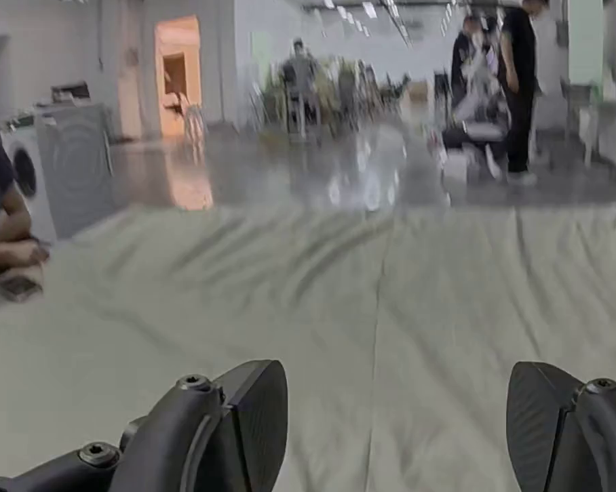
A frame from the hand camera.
> What depth would a depth sensor at the camera report for the spot at 589,318? Give it in metres. Roughly is fine. Tell me briefly.
Its depth is about 0.5 metres.
> Please report the distance between the lens and the spot at 444,150. Give it in metres. Roughly is fine. Tell me briefly.
The spot at 444,150 sits about 3.7 metres away.
> Which lies at the greater depth: the spot at 226,22 or the spot at 558,32? Tell me briefly.
The spot at 226,22, it's more distant.
> Please tell me whether the spot at 239,36 or the spot at 287,263 is farther from the camera. Tell me briefly.
That's the spot at 239,36.
> Depth reading at the spot at 374,294? Give it in metres. Roughly is fine. Tell me briefly.
It's 0.6 metres away.
> How far is the spot at 226,22 away from the spot at 239,36? Give it in metres. Roughly is fine. Tell me briefly.
Approximately 0.4 metres.
